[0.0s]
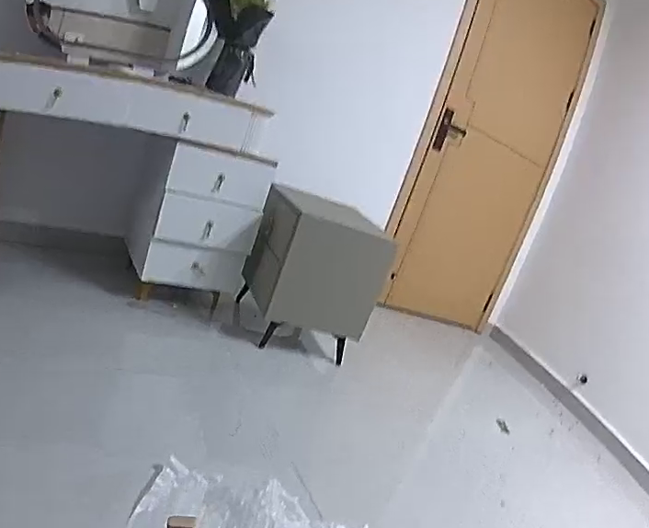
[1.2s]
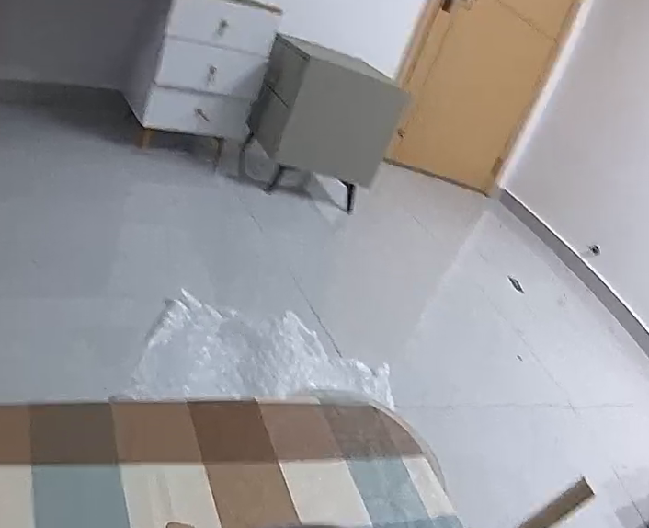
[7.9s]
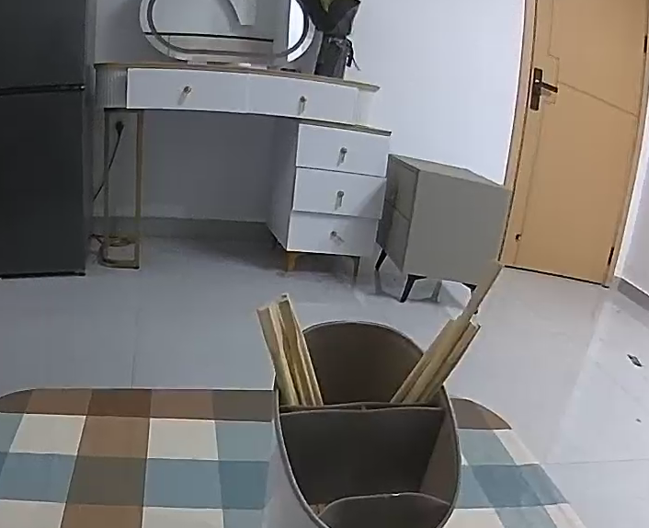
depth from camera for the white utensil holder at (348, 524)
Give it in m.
about 0.28 m
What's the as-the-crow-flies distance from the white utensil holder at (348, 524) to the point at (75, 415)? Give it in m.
about 0.33 m
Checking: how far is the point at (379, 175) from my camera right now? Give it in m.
about 2.08 m
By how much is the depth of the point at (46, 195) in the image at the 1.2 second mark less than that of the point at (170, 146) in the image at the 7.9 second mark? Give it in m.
0.94 m
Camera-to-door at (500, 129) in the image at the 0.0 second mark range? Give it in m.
about 2.81 m
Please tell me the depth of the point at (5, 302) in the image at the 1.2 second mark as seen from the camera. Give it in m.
about 0.94 m
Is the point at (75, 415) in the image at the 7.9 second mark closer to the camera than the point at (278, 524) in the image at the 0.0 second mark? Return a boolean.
true
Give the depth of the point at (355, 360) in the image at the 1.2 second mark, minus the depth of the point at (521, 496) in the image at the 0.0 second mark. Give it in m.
-0.43 m
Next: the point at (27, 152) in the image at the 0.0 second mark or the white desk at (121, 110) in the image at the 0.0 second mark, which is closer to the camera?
the white desk at (121, 110) in the image at the 0.0 second mark
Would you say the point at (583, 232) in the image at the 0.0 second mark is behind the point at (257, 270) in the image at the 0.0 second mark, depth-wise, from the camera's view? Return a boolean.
true
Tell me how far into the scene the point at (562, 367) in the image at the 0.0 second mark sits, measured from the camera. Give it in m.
about 2.86 m
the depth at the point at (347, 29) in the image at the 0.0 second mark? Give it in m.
about 2.24 m
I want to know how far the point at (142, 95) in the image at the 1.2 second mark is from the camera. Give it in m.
about 1.73 m
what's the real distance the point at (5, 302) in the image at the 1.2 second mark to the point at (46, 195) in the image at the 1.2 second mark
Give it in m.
about 0.48 m
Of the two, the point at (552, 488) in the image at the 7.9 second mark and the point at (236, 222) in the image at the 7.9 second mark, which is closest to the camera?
the point at (552, 488) in the image at the 7.9 second mark
